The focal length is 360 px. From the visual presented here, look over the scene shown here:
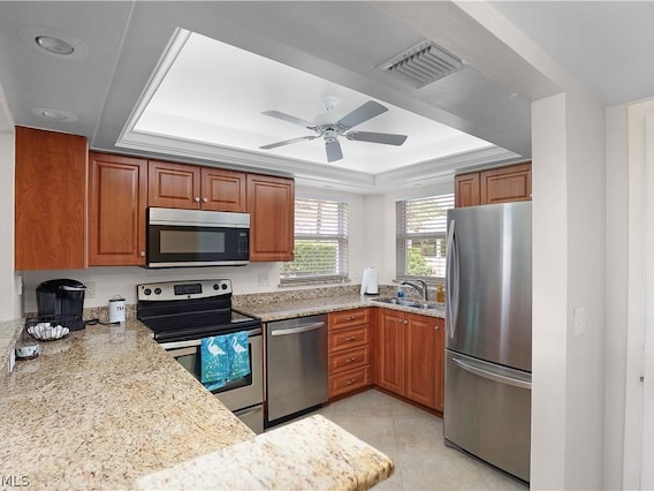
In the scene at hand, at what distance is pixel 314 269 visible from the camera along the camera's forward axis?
13.6ft

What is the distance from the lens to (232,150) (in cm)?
283

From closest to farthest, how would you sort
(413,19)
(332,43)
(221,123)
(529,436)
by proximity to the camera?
(413,19) < (332,43) < (529,436) < (221,123)

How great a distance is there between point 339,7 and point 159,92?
1791 mm

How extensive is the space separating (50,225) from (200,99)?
4.10ft

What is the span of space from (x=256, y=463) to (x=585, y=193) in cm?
179

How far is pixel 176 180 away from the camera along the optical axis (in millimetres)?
2801

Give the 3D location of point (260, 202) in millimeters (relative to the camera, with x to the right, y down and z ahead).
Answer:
(-613, -397, 3266)

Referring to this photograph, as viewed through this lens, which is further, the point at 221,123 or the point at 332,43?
the point at 221,123

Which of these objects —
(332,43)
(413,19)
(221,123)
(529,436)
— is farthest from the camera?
(221,123)

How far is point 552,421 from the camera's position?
1.57 m

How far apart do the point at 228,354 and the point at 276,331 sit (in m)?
0.46

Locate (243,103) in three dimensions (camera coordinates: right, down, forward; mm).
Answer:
(-598, -1013, 2526)

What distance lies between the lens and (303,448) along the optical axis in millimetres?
714

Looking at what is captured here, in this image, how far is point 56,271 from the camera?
254 cm

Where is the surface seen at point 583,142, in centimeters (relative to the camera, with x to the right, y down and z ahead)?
(117, -47, 168)

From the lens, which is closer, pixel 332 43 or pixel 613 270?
pixel 332 43

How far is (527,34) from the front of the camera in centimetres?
128

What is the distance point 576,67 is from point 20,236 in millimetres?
2905

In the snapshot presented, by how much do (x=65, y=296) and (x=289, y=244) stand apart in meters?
1.83

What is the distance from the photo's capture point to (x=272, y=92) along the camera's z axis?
2.34 metres

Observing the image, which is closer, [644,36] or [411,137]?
[644,36]

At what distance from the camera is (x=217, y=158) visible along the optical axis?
2.79m
